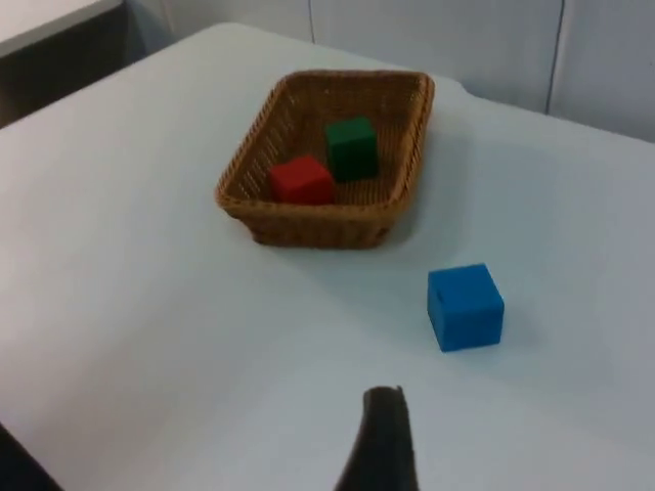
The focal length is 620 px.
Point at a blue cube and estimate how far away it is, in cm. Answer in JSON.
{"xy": [465, 301], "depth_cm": 49.5}
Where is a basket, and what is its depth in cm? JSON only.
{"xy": [312, 99], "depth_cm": 80.0}
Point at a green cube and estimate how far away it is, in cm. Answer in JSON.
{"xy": [351, 138], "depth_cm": 66.6}
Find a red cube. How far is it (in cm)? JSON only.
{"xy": [301, 181], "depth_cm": 61.5}
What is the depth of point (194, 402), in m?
0.508
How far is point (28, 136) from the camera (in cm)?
87.1
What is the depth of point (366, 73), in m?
0.775
